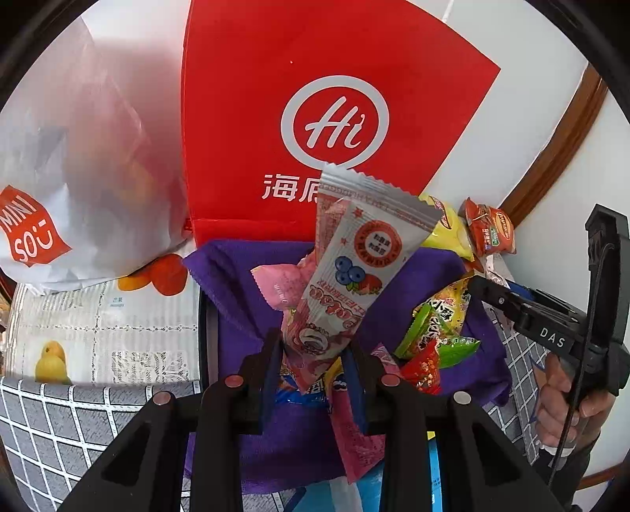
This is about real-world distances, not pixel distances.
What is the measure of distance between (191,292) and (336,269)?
0.622 ft

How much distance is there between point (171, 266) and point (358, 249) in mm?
224

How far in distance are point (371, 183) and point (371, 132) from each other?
0.13m

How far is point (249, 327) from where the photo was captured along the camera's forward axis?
199 millimetres

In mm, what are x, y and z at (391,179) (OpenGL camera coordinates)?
(76, 88, -206)

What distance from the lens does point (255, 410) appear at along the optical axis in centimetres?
6.6

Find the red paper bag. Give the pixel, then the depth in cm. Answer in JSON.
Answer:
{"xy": [315, 99], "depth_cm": 13.4}

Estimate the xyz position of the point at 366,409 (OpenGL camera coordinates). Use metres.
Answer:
(0.018, -0.044, -0.067)

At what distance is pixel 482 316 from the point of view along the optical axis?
262 mm

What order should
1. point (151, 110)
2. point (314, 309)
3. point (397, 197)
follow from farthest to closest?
point (151, 110) → point (314, 309) → point (397, 197)

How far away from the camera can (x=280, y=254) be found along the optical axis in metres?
0.23

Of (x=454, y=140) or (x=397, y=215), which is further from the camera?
(x=454, y=140)

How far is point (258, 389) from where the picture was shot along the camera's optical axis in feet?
0.24

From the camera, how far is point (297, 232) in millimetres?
242

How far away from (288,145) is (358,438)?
0.21 meters

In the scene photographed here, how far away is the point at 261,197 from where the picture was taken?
202mm

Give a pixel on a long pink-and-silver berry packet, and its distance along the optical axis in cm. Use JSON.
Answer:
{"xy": [354, 272], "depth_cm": 7.4}

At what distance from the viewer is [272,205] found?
21.1 cm

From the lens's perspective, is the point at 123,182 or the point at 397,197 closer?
the point at 397,197
